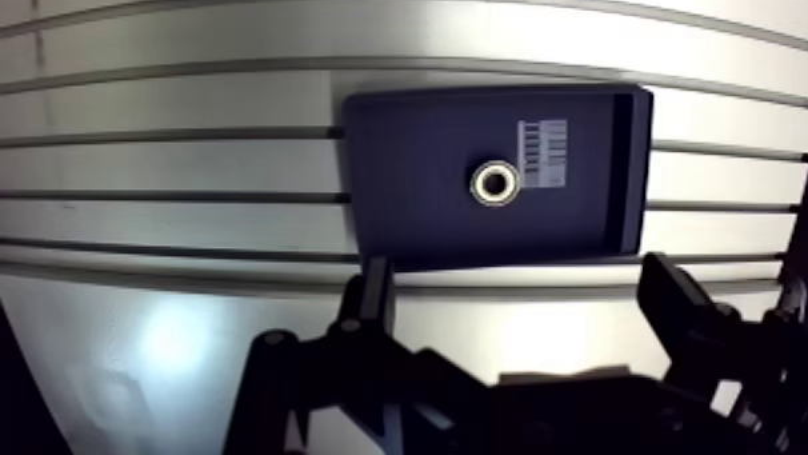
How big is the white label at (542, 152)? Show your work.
Actual size ≈ 4.9 cm
Edge pixels: (542, 120), (542, 187)
Size in pixels = 187 − 120 = 67 px
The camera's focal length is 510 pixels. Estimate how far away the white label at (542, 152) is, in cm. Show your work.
Depth = focal length × actual size ÷ size in pixels = 510 × 4.9 ÷ 67 = 37.3 cm
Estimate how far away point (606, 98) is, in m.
0.344
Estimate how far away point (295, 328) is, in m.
0.405
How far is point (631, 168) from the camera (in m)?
0.342
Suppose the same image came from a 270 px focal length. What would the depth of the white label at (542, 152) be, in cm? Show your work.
Depth = focal length × actual size ÷ size in pixels = 270 × 4.9 ÷ 67 = 19.7 cm
